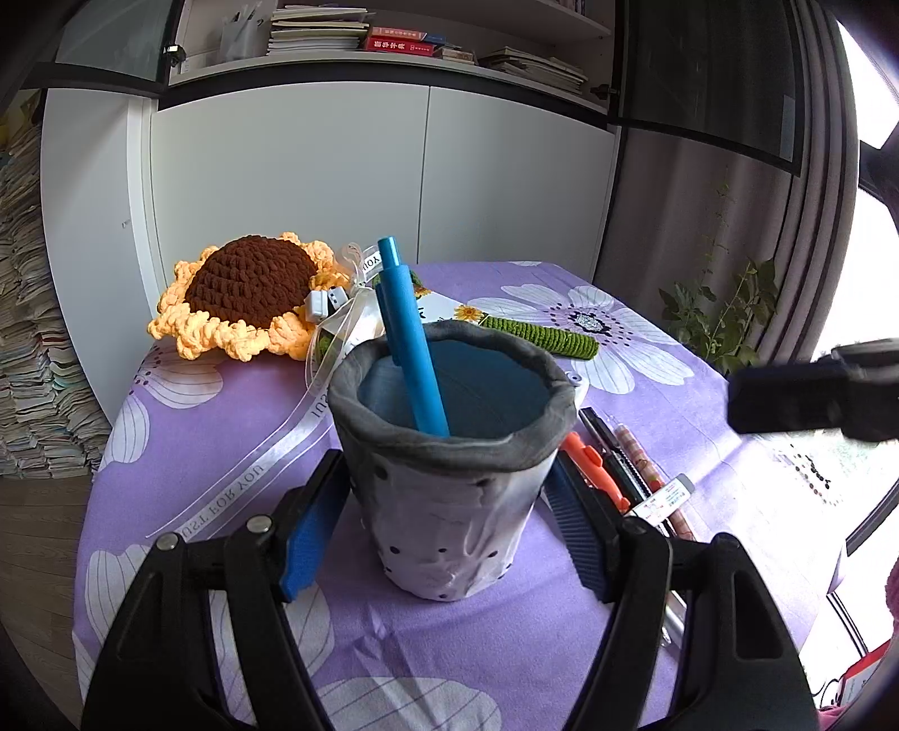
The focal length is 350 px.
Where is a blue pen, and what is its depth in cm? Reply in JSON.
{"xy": [407, 341], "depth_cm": 10.5}
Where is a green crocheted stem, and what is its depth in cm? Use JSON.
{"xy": [563, 343], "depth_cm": 29.7}
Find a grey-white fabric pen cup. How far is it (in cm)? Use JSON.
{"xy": [444, 506], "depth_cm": 8.2}
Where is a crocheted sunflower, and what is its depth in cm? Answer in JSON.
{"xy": [239, 300], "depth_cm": 23.2}
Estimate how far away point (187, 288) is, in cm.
25.1
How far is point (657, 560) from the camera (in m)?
0.06
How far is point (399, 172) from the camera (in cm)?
56.2
